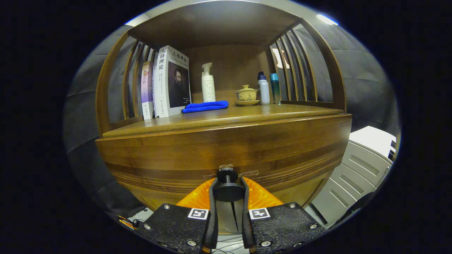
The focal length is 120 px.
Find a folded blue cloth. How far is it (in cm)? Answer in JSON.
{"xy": [205, 106], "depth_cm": 32.8}
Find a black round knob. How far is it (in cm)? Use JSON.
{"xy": [228, 190], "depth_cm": 11.0}
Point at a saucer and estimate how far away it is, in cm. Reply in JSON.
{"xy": [248, 103], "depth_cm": 35.2}
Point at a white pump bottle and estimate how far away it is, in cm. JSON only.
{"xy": [208, 84], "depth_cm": 34.3}
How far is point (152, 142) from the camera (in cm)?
13.3
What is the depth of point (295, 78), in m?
0.305
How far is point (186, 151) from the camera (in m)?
0.137
